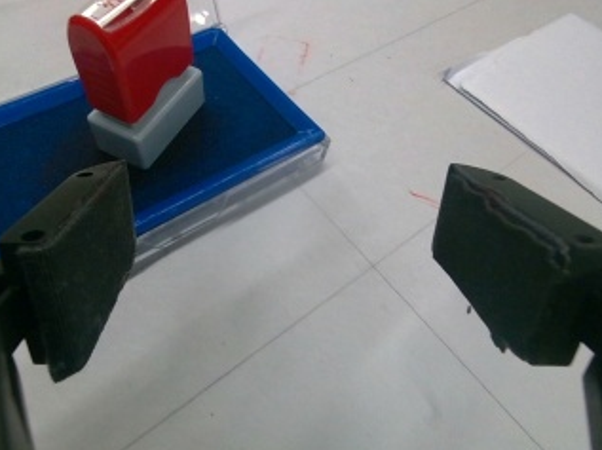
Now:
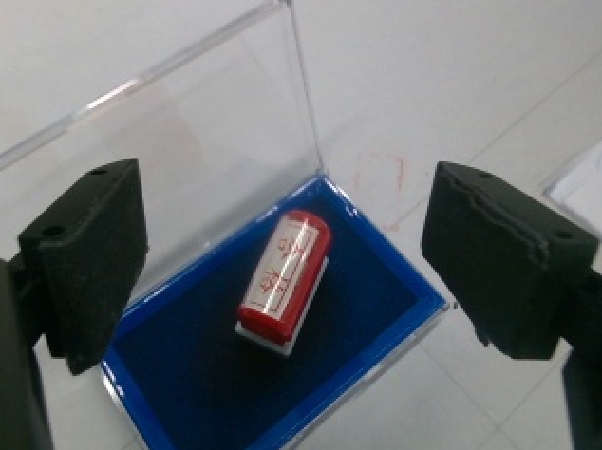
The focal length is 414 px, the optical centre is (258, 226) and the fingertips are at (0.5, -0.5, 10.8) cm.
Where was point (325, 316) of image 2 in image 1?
[197, 138]
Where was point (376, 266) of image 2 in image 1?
[259, 104]
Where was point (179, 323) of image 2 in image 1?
[37, 133]
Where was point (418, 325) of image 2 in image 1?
[293, 151]
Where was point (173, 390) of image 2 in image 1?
[13, 187]
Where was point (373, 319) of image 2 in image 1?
[246, 144]
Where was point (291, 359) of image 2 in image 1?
[151, 171]
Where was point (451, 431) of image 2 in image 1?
[321, 266]
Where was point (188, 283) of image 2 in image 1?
[54, 102]
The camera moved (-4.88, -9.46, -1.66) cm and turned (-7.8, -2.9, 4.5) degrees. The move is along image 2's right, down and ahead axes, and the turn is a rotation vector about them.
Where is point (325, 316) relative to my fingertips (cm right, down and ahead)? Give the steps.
Same point in image 1: (197, 138)
Lens distortion: small
With the camera's turn undone = (197, 138) rotated by (7.8, 2.9, -4.5) degrees = (207, 82)
Parallax in y = 82 - 316 = -234 px
Pixels from centre = 82 - 226 = -144 px
Depth = (focal length * move down - pixels from centre * move ahead) / parallax = (414 * (-9.46) - (-144) * (-1.66)) / (-234) = (-3916.44 - 239.04) / (-234) = -4155.48 / (-234) = 17.8 cm
Right of the camera = (x - centre x) * depth / focal length = (325 - 258) * 17.8 / 414 = 2.9 cm
Down from the camera = (y - centre y) * depth / focal length = (316 - 226) * 17.8 / 414 = 3.9 cm
Offset = (right, down, depth) - fingertips = (2.9, 3.9, 17.8) - (0.5, -0.5, 10.8) = (2.4, 4.4, 7.0) cm
Between the fingers? no
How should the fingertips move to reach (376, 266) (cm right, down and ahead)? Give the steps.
Same point in image 1: (259, 104)
Lens distortion: small
With the camera's turn undone = (259, 104) rotated by (7.8, 2.9, -4.5) degrees = (268, 39)
Parallax in y = 39 - 266 = -227 px
Pixels from centre = 39 - 226 = -187 px
Depth = (focal length * move down - pixels from centre * move ahead) / parallax = (414 * (-9.46) - (-187) * (-1.66)) / (-227) = (-3916.44 - 310.42) / (-227) = -4226.86 / (-227) = 18.6 cm
Right of the camera = (x - centre x) * depth / focal length = (376 - 258) * 18.6 / 414 = 5.3 cm
Down from the camera = (y - centre y) * depth / focal length = (266 - 226) * 18.6 / 414 = 1.8 cm
Offset = (right, down, depth) - fingertips = (5.3, 1.8, 18.6) - (0.5, -0.5, 10.8) = (4.8, 2.3, 7.8) cm
Between the fingers? no
